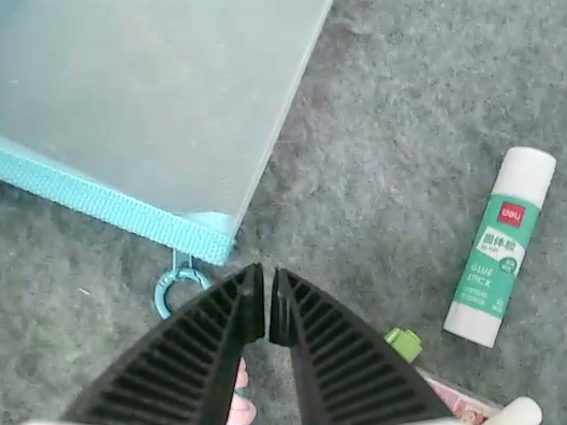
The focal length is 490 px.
Input: Which one is closer up, pixel column 44, row 192 or pixel column 562, row 398? Answer in JSON.
Output: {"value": "pixel column 44, row 192"}
Input: Tell me the distance from the viewpoint to pixel column 130, row 57. I need it in m. Answer in JSON.
Output: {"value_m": 0.191}
Input: Could you estimate how far pixel column 320, row 158 is from the camera (m)? Answer in JSON.
Output: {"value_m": 0.200}
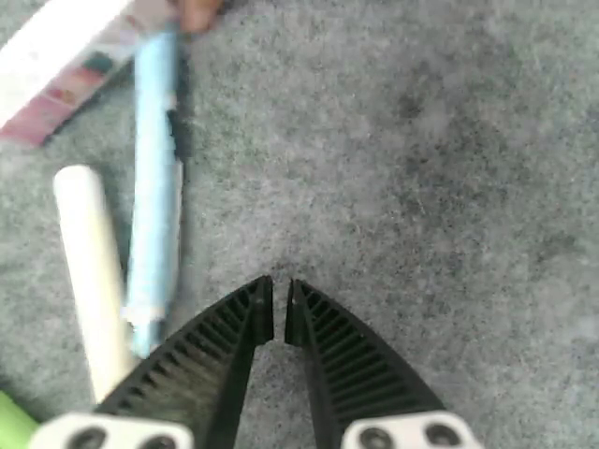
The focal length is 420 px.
Input: Which one is closer up, pixel column 171, row 169 or pixel column 563, row 108? Answer in JSON.
Output: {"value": "pixel column 171, row 169"}
Input: Tell me the distance from the viewpoint to pixel column 489, row 208. I need it in m. Answer in JSON.
Output: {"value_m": 0.146}
Input: Could you estimate how far pixel column 195, row 389 is from the camera (m)? Answer in JSON.
Output: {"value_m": 0.082}
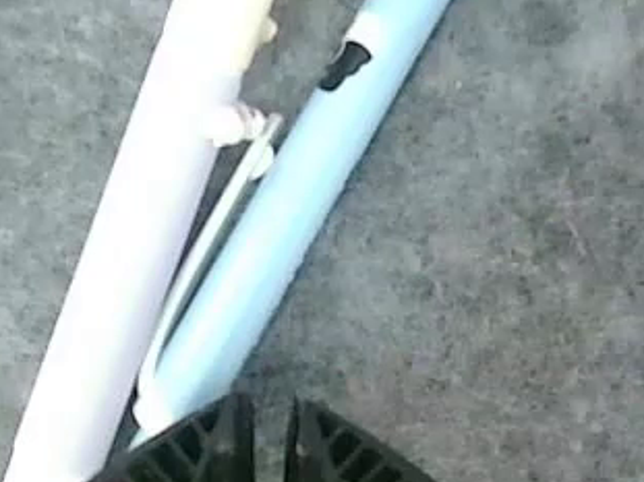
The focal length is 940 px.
Input: Tell me the distance from the viewpoint to pixel column 230, row 307. I need it in m. Answer in JSON.
Output: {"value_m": 0.126}
Input: Could you estimate how far pixel column 90, row 147 is from the camera (m)? Answer in JSON.
Output: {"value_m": 0.134}
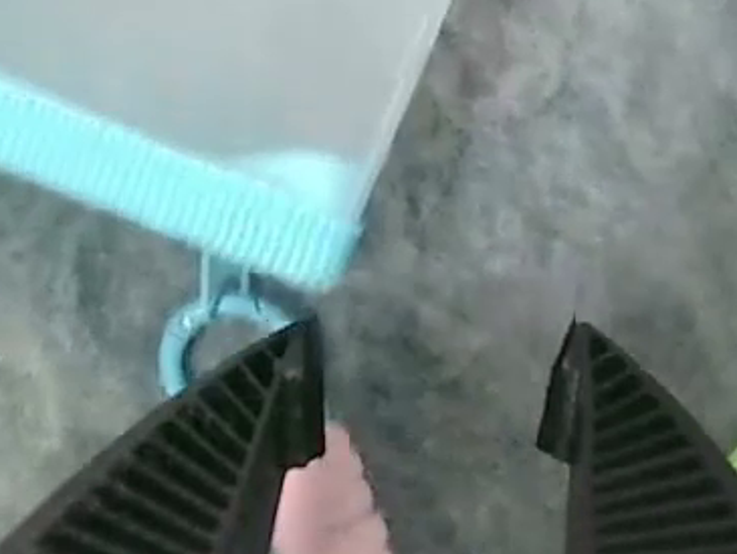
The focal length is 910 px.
Input: Tell me the distance from the viewpoint to pixel column 418, row 33. I need it in m. Answer in JSON.
Output: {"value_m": 0.145}
Input: Could you estimate how far pixel column 554, row 288 is from the camera (m)? Answer in JSON.
Output: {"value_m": 0.151}
